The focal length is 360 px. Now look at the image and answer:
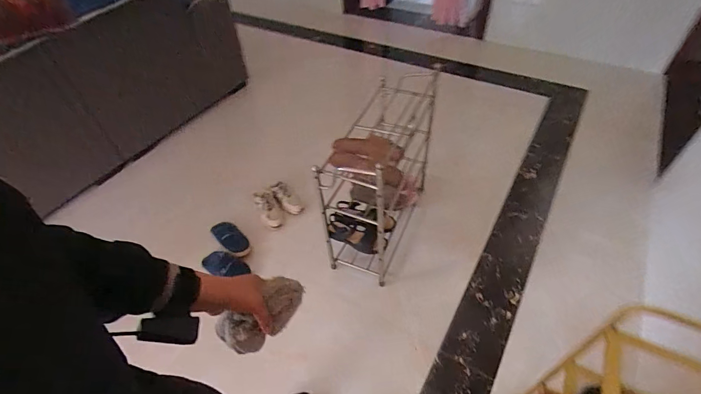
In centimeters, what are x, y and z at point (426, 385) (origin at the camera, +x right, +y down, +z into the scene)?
(24.0, 59.7, 114.1)

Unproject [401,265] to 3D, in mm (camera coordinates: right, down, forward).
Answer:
(196, 263, 1383)

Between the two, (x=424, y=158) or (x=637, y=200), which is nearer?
(x=424, y=158)

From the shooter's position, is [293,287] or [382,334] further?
[382,334]

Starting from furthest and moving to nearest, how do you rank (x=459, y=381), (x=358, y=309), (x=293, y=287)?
(x=358, y=309) > (x=459, y=381) > (x=293, y=287)

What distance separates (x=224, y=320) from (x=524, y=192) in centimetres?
144.9

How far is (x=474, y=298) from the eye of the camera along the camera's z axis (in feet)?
4.338

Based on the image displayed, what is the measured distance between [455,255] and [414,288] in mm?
227

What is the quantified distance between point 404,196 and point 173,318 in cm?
105.5

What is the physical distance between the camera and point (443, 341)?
121.0cm

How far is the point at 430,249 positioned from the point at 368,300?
0.324m

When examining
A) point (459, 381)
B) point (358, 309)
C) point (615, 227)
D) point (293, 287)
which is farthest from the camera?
point (615, 227)

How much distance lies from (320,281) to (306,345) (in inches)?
9.48

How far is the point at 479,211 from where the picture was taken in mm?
1510

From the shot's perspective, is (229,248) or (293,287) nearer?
(293,287)

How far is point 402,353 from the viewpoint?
1.200m

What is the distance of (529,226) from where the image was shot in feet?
4.809

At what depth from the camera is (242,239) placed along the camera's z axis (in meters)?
1.457

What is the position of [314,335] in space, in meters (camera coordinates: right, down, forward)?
(-0.127, 0.484, 1.261)

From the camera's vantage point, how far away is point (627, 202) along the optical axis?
1.616 metres

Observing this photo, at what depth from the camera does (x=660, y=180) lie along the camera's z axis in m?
1.521

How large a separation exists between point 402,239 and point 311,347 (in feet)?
1.763

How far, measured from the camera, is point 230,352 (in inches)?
46.67
